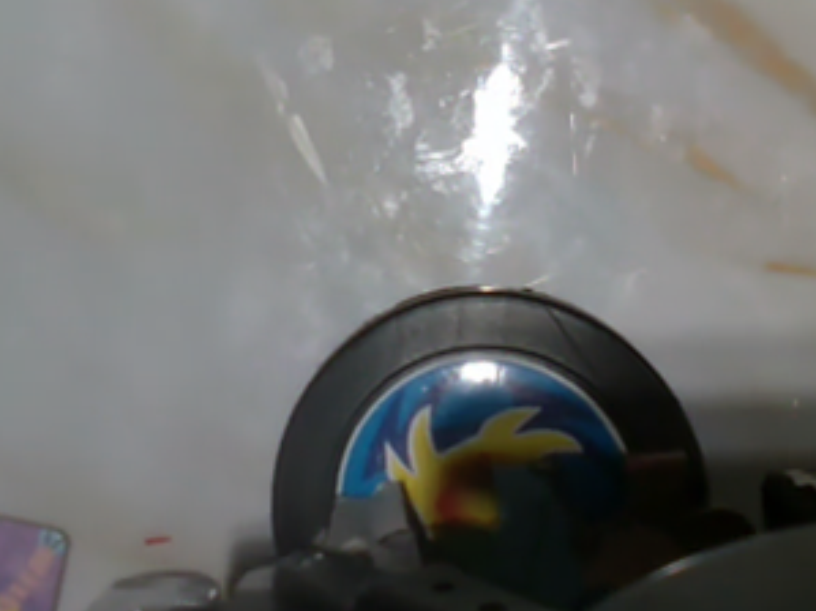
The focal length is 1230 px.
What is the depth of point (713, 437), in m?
0.23
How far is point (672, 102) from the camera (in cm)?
23.3
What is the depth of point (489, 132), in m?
0.24
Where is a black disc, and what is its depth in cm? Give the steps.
Pixel: (481, 372)
Edges: (287, 430), (667, 387)
Span in pixels = √((667 - 287)² + (430 - 387)²) = 382 px
Actual span ≈ 6.3 cm
Depth = focal length × actual span / span in pixels = 1230 × 6.3 / 382 = 20.3 cm
